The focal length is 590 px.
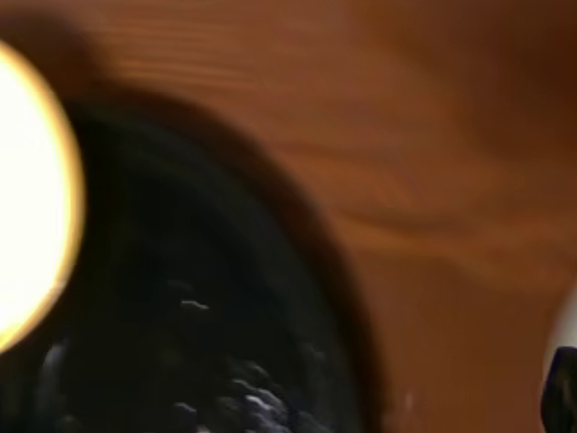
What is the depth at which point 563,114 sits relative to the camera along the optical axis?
266 mm

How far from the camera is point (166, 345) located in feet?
0.96

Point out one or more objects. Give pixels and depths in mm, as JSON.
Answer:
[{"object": "tray", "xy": [202, 367], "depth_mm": 286}]

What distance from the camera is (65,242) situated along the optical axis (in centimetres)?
29.7

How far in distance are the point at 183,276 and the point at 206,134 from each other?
0.07 meters

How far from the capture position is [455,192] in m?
0.27

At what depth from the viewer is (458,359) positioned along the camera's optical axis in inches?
10.44

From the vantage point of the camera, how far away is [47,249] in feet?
0.99

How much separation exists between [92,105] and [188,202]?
0.09 metres

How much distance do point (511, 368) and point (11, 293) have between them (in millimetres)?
249

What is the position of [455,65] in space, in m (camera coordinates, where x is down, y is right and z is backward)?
(-0.072, 0.078, -0.279)

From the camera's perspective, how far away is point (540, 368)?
258 mm

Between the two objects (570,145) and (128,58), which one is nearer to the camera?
(570,145)

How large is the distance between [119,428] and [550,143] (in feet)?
0.80

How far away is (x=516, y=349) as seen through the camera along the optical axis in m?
0.26

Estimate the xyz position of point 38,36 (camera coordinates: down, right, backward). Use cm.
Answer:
(-10.7, -14.9, -33.4)
